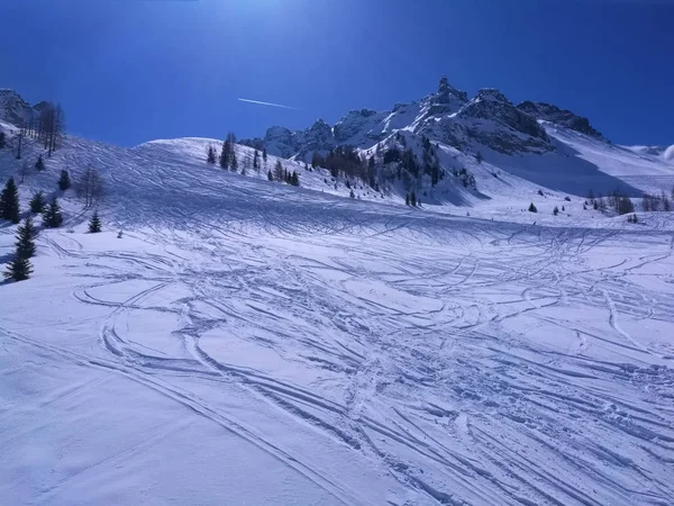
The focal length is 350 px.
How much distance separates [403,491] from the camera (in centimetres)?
402

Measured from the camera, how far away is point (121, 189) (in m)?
35.9

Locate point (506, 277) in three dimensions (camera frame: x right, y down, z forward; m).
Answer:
(7.78, 1.11, 15.98)

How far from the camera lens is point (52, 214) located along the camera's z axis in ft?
75.3

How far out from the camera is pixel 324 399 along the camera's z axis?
18.4 ft

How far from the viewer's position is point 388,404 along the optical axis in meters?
5.62

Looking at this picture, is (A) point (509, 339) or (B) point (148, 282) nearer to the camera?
(A) point (509, 339)

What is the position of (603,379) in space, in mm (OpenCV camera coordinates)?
(5257, 2490, 6848)

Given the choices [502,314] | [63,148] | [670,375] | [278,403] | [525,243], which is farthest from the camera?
[63,148]

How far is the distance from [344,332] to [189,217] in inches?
972

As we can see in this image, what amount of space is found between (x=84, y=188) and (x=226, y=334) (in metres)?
34.7

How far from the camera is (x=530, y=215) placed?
4484 centimetres

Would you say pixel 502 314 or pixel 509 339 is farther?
pixel 502 314

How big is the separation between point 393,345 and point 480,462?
355 centimetres

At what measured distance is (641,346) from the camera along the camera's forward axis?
8445 millimetres

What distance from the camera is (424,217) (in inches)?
1325

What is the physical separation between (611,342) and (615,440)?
462cm

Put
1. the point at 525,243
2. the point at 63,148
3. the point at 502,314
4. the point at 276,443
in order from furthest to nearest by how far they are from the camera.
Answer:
the point at 63,148
the point at 525,243
the point at 502,314
the point at 276,443

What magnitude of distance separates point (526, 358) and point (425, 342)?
2.17 m

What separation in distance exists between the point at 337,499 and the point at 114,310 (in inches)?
310

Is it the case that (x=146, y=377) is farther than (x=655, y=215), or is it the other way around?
(x=655, y=215)

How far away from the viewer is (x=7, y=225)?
2148cm

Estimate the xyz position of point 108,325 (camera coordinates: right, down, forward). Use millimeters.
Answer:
(-5273, 1671, 8016)
